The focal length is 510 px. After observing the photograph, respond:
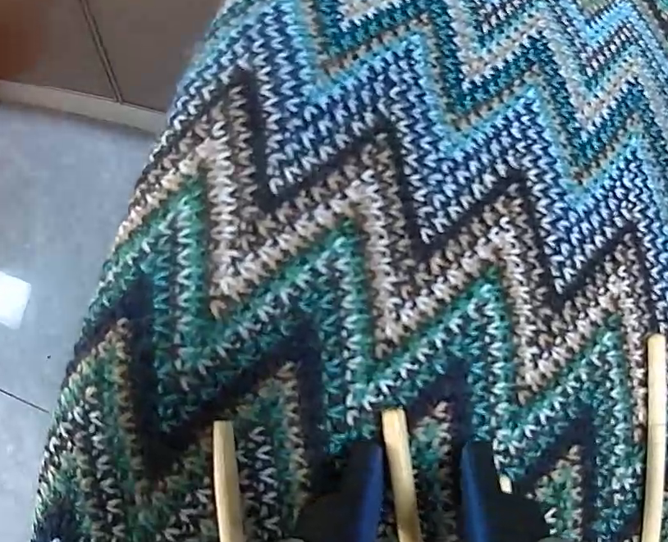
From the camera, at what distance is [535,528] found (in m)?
0.079

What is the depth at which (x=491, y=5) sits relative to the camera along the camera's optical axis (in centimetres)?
16.0

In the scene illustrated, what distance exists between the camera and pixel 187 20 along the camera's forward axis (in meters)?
0.398

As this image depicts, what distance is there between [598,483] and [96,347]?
5.49 inches

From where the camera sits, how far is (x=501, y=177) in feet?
0.459

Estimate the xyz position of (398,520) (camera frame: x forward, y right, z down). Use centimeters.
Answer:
(11.2, 1.4, 6.1)

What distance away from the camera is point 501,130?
0.474 ft

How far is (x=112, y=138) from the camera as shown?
2.112ft

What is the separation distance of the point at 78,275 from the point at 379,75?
1.885ft

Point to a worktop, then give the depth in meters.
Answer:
(480,116), 0.145 meters

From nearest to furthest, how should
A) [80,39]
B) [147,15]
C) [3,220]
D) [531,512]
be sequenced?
1. [531,512]
2. [147,15]
3. [80,39]
4. [3,220]

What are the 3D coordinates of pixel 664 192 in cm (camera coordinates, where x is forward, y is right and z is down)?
(14.8, 11.4, -3.1)

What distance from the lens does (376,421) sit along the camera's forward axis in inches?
4.71

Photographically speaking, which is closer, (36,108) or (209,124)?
(209,124)

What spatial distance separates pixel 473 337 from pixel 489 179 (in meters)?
0.047

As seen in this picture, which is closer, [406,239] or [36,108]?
[406,239]

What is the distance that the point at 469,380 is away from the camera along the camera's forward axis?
125 millimetres

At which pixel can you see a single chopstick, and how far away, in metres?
[410, 510], 0.113 metres

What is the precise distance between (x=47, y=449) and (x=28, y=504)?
22.37 inches
